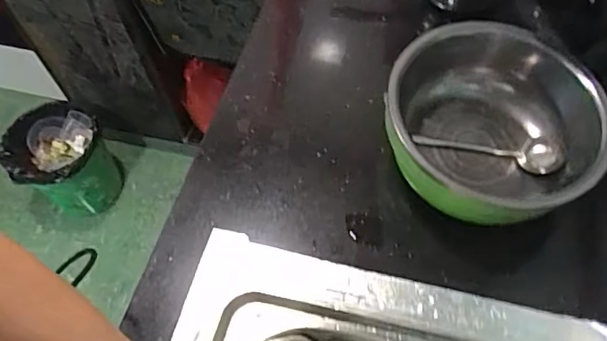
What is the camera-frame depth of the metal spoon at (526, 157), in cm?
61.9
